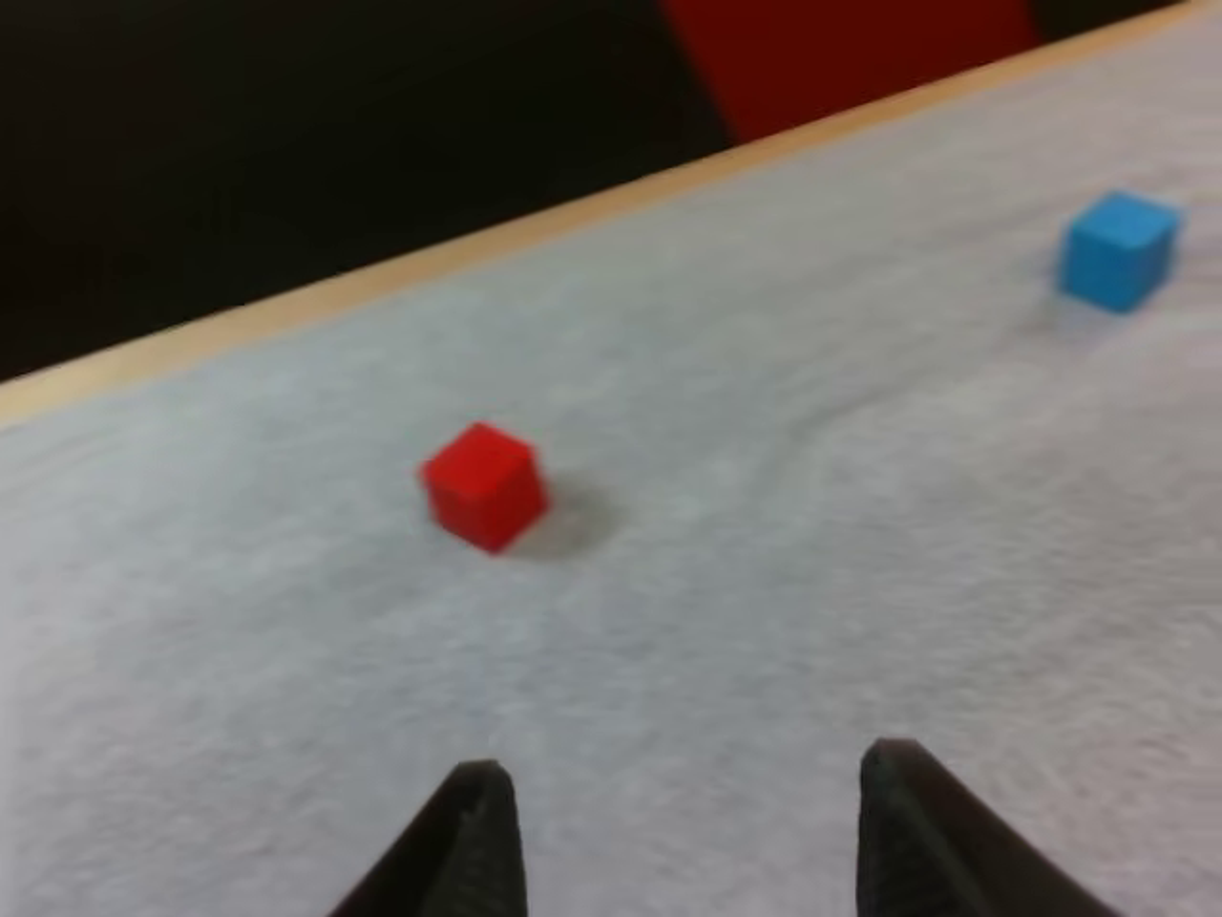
0.9 inches wide hole, the blue cube near <1117, 256> pass or not
A: No B: Yes
-> A
Could you estimate how far the red cube near <482, 482> is from the camera?
A: 20 inches B: 8 inches C: 12 inches D: 32 inches
-> A
